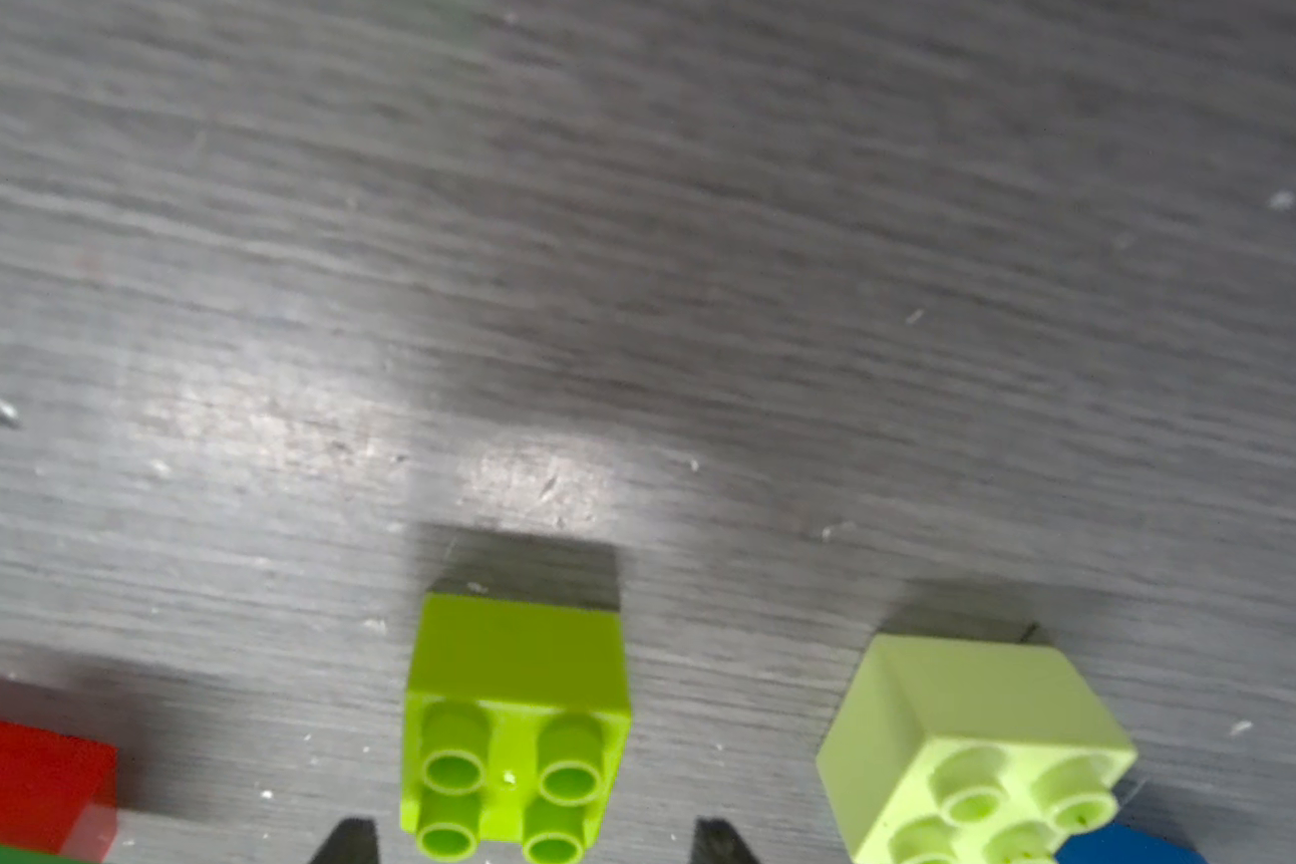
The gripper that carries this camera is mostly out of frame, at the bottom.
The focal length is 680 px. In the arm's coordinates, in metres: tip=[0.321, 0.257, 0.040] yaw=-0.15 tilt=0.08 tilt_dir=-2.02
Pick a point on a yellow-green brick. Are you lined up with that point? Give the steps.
Yellow-green brick: at (518, 725)
Going straight down, the gripper lands at: (558, 817)
Offset right in the picture ≈ -0.005 m
Offset up in the picture ≈ 0.015 m
Picture right, in the arm's axes = (cos(yaw), sin(yaw)) = (cos(-0.15), sin(-0.15)) = (0.989, -0.149)
Picture up, in the arm's axes = (-sin(yaw), cos(yaw)) = (0.149, 0.989)
Move = offset right * picture right + offset up * picture up = -0.005 * (0.989, -0.149) + 0.015 * (0.149, 0.989) = (-0.003, 0.016) m
Goal = tip + move = (0.321, 0.257) + (-0.003, 0.016) = (0.318, 0.273) m
Distance to move = sqrt((-0.003)^2 + 0.016^2) = 0.016 m
Lined up (within 0.02 m)? 0.016 < 0.02, so yes
